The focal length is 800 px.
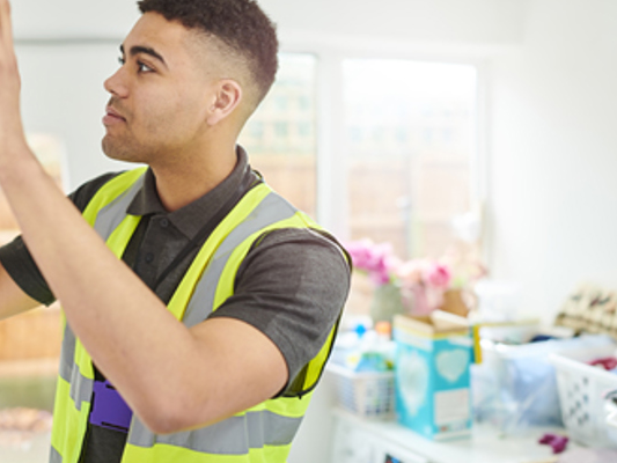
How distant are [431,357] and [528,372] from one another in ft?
1.04

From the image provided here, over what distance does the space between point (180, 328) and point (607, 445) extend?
5.16ft

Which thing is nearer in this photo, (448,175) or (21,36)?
(21,36)

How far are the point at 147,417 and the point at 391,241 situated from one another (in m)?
2.24

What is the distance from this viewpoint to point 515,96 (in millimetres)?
2957

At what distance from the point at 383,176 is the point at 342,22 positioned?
24.7 inches

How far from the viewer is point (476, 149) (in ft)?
10.3

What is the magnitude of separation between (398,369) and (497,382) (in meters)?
0.29

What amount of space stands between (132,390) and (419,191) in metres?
2.35

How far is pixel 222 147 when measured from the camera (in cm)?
119

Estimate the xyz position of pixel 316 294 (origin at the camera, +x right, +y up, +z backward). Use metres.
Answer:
(0.01, -0.08, -0.97)

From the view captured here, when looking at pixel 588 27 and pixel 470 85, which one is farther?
pixel 470 85

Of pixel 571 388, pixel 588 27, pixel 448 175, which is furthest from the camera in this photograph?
pixel 448 175

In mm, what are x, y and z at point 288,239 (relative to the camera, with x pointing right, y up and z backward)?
(-25, -10, -1028)

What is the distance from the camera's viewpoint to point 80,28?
2325mm

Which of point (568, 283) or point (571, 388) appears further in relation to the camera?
point (568, 283)

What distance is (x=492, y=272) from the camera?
3094mm

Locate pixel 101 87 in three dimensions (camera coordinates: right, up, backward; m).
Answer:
(-0.62, 0.43, -2.39)

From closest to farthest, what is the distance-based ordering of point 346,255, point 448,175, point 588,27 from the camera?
point 346,255
point 588,27
point 448,175

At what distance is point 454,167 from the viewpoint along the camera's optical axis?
310cm

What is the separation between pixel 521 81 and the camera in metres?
2.93

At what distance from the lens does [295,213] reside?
45.2 inches

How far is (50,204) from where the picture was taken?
0.79 m
